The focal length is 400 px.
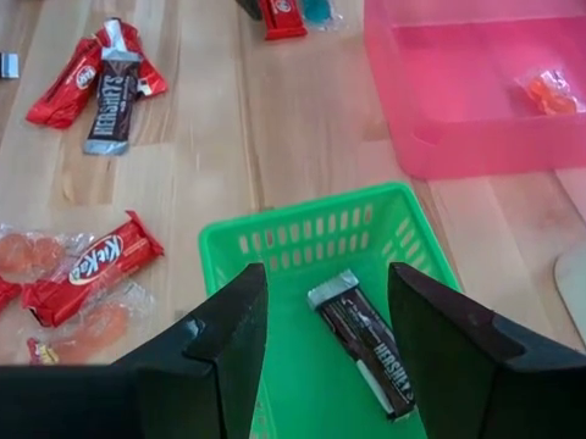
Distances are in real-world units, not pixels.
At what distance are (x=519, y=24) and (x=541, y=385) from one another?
1.349 feet

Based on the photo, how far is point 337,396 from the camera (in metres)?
0.210

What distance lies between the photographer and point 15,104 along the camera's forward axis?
317 millimetres

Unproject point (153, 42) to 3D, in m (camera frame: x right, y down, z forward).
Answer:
(-0.124, -0.158, 0.353)

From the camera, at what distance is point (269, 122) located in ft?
1.004

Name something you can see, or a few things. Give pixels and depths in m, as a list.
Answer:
- green basket [276,244]: 0.218 m
- orange sweet [552,90]: 0.299 m

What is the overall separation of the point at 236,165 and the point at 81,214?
10.9 cm

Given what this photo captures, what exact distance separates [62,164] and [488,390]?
0.308 meters

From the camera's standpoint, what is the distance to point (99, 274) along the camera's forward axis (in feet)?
0.764

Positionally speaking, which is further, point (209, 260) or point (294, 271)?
point (294, 271)

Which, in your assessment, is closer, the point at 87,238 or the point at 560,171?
the point at 87,238

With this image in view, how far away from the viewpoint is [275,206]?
0.884ft

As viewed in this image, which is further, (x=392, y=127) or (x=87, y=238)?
(x=392, y=127)

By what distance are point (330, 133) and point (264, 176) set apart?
6.2 cm

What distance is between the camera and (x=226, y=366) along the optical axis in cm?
6.5

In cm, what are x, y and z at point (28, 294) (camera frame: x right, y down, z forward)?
(-15.3, 4.3, 23.1)

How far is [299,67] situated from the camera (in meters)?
0.335

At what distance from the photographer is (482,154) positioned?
9.95 inches
